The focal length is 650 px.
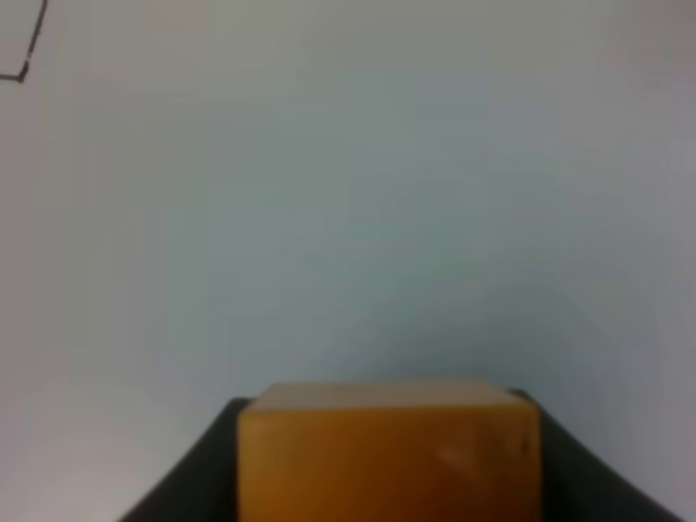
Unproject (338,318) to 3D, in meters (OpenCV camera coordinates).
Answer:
(-0.003, 0.023, 0.280)

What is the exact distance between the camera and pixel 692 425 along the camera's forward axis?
0.926 ft

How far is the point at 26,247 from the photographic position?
0.892 feet

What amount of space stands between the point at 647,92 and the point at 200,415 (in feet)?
0.84

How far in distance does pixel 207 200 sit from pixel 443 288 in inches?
4.32

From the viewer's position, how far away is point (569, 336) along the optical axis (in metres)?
0.29

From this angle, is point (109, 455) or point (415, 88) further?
point (415, 88)

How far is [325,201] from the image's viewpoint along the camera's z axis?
0.29m

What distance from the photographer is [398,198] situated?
295 mm

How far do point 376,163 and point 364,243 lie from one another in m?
0.04

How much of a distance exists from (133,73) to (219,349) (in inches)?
5.10

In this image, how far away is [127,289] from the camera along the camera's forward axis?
0.27 metres

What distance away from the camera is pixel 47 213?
276 millimetres

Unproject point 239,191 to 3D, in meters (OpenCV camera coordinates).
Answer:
(-0.046, -0.032, 0.287)

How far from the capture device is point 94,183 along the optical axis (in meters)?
0.28

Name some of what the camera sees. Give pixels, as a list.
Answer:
- orange cube [388, 462]
